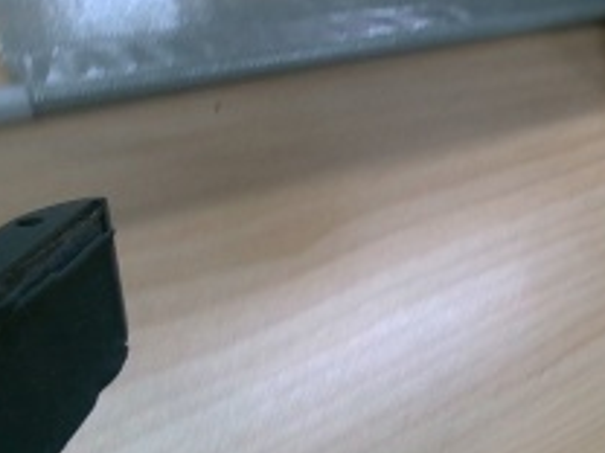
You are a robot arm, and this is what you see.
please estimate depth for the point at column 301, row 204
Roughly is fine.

22 cm

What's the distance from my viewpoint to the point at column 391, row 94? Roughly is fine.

26 cm

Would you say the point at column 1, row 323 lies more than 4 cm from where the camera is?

yes

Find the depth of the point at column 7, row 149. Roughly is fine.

22 cm

